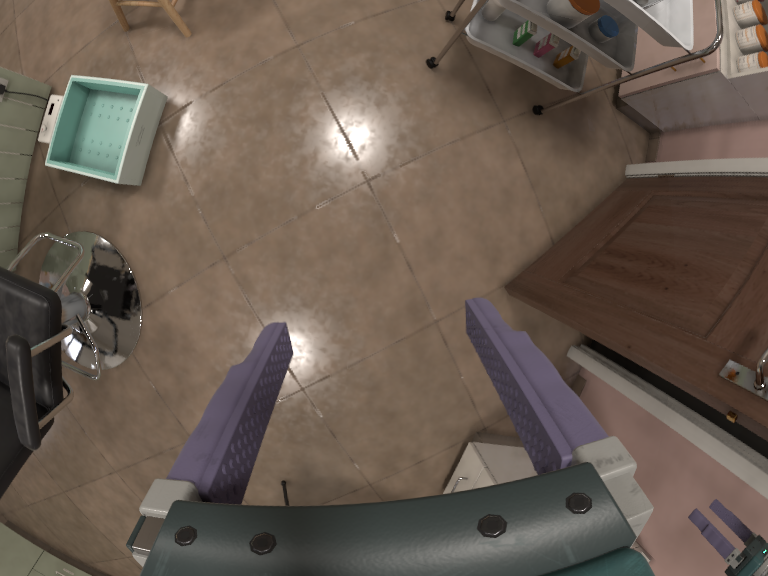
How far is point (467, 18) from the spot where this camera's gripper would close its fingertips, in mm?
975

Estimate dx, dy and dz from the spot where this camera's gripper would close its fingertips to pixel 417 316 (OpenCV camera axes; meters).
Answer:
(0.125, 0.086, 1.181)

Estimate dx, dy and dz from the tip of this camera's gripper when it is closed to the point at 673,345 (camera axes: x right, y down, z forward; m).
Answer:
(0.608, 0.102, 0.437)

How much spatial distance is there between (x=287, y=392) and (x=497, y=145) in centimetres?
121.6

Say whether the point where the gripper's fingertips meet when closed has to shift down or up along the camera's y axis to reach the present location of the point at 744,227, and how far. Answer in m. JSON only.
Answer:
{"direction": "up", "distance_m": 0.178}

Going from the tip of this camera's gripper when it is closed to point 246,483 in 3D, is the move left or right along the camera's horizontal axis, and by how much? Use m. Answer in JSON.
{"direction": "left", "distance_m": 0.037}

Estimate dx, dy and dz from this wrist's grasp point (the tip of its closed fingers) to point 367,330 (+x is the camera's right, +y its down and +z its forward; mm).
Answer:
(-57, 136, 1168)

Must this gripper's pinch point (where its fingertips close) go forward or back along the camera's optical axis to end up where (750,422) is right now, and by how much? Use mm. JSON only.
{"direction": "forward", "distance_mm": 196}

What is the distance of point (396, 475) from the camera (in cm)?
149.3

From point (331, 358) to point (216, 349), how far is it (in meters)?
0.437

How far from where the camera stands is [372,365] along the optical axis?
4.482 feet

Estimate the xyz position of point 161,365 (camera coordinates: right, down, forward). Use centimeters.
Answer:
(-87.5, 30.5, 125.8)

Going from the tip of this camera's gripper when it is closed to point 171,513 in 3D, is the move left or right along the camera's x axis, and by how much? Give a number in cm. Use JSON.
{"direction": "left", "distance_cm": 3.7}

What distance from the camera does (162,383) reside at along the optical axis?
1.273 meters

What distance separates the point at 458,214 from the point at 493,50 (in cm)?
58.5

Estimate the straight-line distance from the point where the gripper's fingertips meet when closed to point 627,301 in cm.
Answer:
92.1

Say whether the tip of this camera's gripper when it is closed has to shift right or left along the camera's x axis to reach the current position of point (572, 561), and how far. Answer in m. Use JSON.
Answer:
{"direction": "right", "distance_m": 0.030}

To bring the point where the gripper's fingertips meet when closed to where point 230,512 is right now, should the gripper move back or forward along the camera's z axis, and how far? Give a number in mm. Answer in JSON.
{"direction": "back", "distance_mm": 113}

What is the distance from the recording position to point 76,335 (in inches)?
45.30

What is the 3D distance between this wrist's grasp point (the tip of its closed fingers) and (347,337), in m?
1.182
